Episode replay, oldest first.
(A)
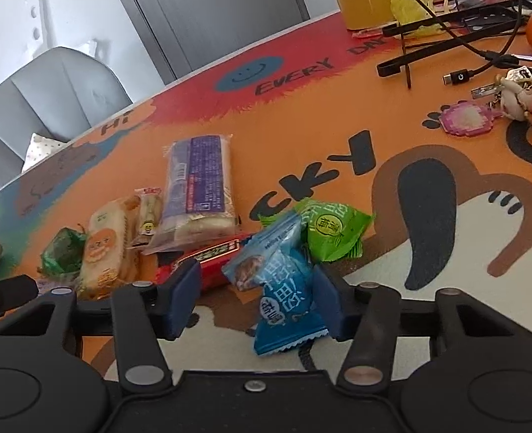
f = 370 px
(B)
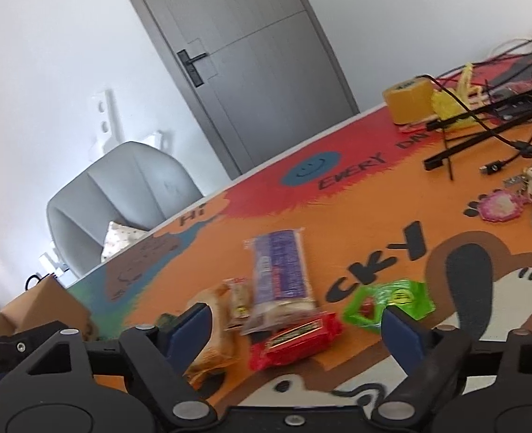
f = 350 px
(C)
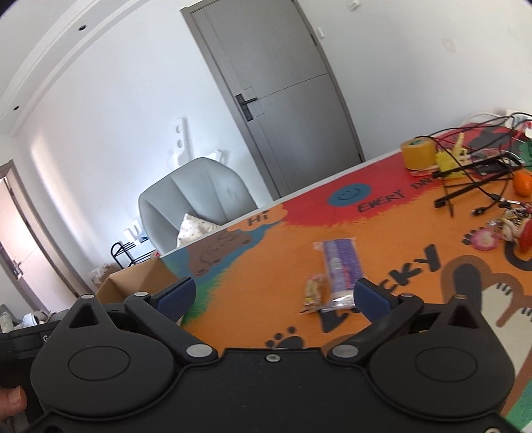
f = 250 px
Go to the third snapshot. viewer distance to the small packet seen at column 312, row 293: 289 mm
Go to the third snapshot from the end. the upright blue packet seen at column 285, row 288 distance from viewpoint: 137 mm
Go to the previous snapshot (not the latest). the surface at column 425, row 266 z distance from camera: 246 mm
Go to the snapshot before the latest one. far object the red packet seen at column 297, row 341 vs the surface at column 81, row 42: the surface at column 81, row 42
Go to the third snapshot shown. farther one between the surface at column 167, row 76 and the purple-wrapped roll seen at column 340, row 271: the surface at column 167, row 76
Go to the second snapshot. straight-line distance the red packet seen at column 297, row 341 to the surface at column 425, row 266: 112 mm
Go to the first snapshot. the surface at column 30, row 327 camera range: 74 mm
